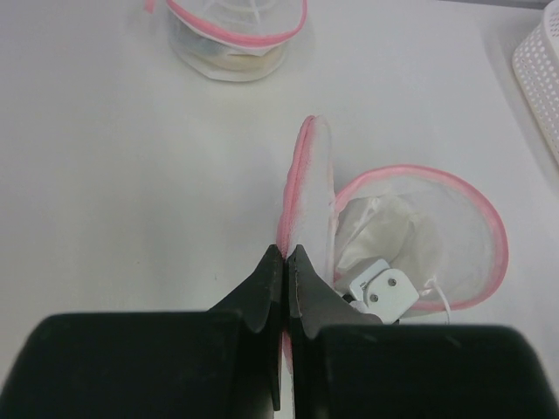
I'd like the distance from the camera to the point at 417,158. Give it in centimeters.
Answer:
Depth: 50.1 centimeters.
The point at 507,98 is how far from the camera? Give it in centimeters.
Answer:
58.3 centimeters, roughly.
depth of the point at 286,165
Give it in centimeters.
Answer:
Roughly 44.6 centimeters from the viewpoint.
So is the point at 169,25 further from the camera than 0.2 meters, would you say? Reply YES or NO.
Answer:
YES.
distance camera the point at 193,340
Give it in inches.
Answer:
The camera is 1.3 inches from the point at 193,340.
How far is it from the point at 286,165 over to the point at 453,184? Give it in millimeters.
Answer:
About 206 millimeters, straight-line.
